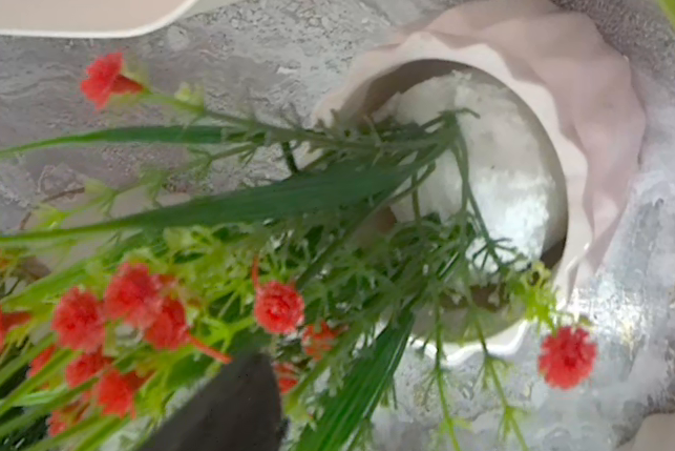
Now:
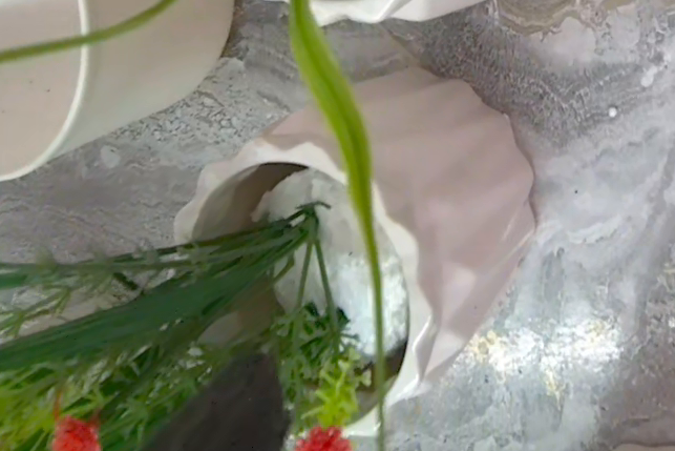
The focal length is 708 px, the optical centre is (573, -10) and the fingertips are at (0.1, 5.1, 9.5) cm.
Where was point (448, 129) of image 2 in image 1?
[588, 59]
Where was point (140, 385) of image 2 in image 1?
[317, 263]
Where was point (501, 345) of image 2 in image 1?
[580, 287]
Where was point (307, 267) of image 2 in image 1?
[438, 176]
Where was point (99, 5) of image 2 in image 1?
out of view
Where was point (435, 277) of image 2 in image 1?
[590, 202]
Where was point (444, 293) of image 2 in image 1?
[595, 220]
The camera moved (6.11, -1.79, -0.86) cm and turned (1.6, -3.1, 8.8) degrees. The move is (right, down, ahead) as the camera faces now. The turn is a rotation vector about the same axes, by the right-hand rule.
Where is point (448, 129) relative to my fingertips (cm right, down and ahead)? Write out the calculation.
In image 1: (588, 59)
Lens distortion: small
Corrected for the turn = (588, 59) rotated by (-1.6, 3.1, -8.8) degrees = (638, 73)
Parallax in x = 638 - 448 = 190 px
Pixels from centre = 638 - 573 = 65 px
Depth = (focal length * move right - pixels from centre * move ahead) / parallax = (708 * 6.11 - 65 * (-0.86)) / 190 = (4325.88 - (-55.9)) / 190 = 4381.78 / 190 = 23.1 cm
Right of the camera: about -4.1 cm
Down from the camera: about 4.3 cm
From the fingertips = (right, down, depth) - fingertips = (-4.1, 4.3, 23.1) - (0.1, 5.1, 9.5) = (-4.2, -0.8, 13.6) cm
Would closing now pinch that exact spot? no
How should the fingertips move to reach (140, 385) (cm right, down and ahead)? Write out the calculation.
In image 1: (317, 263)
Lens distortion: small
Corrected for the turn = (317, 263) rotated by (-1.6, 3.1, -8.8) degrees = (402, 314)
Parallax in x = 402 - 140 = 262 px
Pixels from centre = 402 - 573 = -171 px
Depth = (focal length * move right - pixels from centre * move ahead) / parallax = (708 * 6.11 - (-171) * (-0.86)) / 262 = (4325.88 - 147.06) / 262 = 4178.82 / 262 = 15.9 cm
Right of the camera: about -9.7 cm
Down from the camera: about 8.2 cm
From the fingertips = (right, down, depth) - fingertips = (-9.7, 8.2, 15.9) - (0.1, 5.1, 9.5) = (-9.8, 3.1, 6.4) cm
Would closing now pinch that exact spot? no
